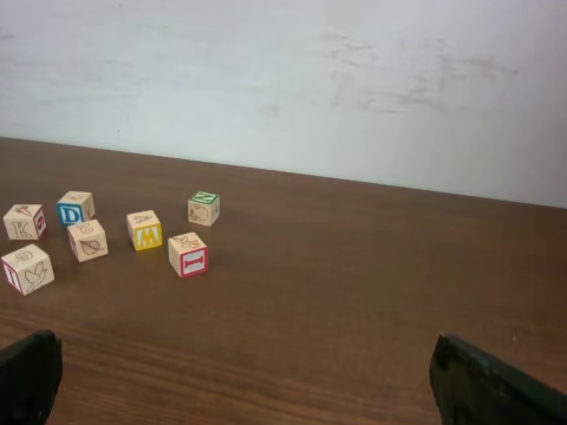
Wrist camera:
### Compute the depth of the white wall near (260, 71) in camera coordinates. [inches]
22.2 inches

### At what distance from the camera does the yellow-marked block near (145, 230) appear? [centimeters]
39.7 centimeters

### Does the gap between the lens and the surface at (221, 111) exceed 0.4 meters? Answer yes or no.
Yes

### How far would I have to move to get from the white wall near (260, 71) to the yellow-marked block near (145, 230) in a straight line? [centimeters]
30.4 centimeters

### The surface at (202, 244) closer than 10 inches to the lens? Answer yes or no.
No

